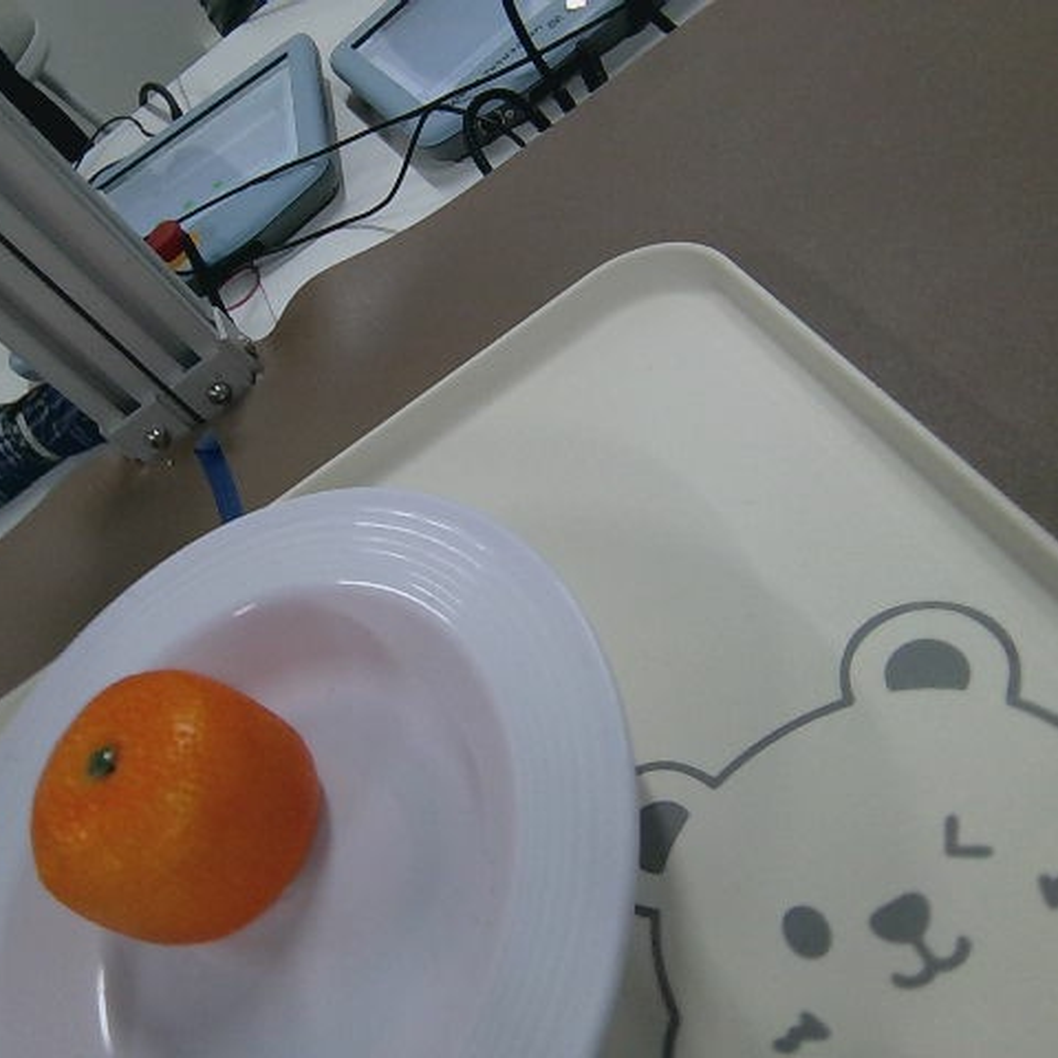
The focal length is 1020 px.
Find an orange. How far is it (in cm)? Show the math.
Position in the image: (175, 805)
Endpoints: (53, 750), (295, 871)
Span in the image = √((295 − 53)² + (871 − 750)²) = 271 px
True span ≈ 7.1 cm
Distance = focal length × true span ÷ span in the image = 1020 × 7.1 ÷ 271 = 26.7 cm
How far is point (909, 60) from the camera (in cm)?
33.4
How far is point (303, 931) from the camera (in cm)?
27.1
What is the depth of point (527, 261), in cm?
38.2
